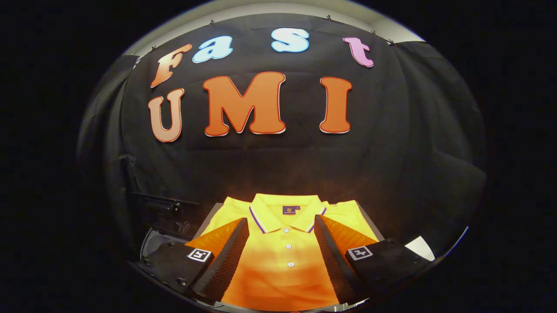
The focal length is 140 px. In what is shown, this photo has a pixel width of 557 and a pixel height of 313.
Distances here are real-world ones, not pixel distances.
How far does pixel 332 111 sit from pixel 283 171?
423mm

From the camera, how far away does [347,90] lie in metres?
0.59

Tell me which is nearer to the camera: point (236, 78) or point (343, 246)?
point (343, 246)

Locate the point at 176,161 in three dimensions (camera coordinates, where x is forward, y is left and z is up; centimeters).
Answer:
(63.7, 61.6, -1.6)

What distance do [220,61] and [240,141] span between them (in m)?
0.52

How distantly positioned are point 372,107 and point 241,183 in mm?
880

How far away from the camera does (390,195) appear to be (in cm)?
82.8

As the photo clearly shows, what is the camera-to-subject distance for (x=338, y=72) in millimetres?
557

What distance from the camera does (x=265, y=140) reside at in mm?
647

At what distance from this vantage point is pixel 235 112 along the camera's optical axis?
0.59m

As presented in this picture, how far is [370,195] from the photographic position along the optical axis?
0.80 meters

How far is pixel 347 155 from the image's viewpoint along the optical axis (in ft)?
2.28

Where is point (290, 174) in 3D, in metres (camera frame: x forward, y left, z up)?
(0.711, -0.038, -0.091)

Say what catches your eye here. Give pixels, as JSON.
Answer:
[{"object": "folded yellow polo shirt", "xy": [283, 256]}, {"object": "grey slab", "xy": [376, 232]}]

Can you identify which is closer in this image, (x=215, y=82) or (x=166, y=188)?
(x=215, y=82)

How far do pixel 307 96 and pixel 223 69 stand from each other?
458 mm

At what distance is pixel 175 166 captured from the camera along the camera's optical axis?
0.64 m

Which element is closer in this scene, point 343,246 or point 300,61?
point 343,246
